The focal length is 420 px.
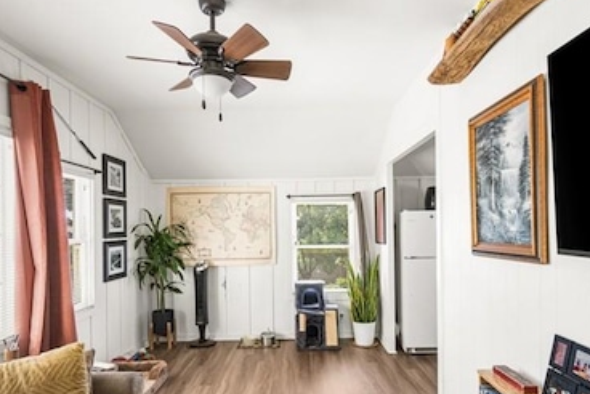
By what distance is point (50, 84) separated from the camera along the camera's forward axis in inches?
134

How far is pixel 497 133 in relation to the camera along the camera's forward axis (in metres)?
2.12

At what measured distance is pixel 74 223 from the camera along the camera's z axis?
12.5ft

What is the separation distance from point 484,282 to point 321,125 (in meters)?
2.91

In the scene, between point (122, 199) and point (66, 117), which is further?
point (122, 199)

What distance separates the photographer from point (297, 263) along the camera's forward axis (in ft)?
18.0

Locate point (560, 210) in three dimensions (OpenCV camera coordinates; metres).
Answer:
(0.96, 0.06, 1.50)

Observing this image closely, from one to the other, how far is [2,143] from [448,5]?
298 centimetres

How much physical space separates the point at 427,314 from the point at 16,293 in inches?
154

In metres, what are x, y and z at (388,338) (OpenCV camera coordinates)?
(1.09, 1.65, 4.74)

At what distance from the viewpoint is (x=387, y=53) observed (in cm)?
316

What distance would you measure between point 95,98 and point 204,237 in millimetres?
2105

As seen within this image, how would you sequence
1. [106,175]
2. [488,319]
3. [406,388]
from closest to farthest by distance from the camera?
[488,319], [406,388], [106,175]

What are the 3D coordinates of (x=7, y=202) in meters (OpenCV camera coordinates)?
(-1.96, 0.05, 2.91)

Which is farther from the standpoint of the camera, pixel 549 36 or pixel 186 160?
pixel 186 160

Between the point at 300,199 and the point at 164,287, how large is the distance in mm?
2019

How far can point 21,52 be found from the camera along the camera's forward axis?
3047mm

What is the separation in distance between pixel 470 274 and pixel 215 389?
2.46 m

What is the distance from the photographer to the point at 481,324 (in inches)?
91.0

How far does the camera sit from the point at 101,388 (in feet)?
6.80

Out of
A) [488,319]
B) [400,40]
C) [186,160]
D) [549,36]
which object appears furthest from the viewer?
[186,160]

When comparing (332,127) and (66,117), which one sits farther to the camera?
(332,127)

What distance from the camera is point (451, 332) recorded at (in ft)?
8.97
